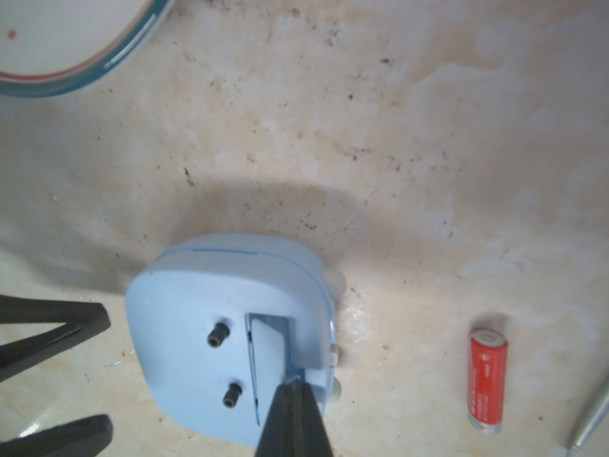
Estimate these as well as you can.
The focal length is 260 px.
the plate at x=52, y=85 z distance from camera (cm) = 10
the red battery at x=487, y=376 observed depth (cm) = 11
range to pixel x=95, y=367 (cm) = 19
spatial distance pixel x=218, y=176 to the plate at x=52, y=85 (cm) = 7
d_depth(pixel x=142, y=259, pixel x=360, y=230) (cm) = 3
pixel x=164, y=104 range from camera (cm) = 12
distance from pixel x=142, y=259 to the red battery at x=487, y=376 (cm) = 19
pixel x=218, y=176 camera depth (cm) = 12
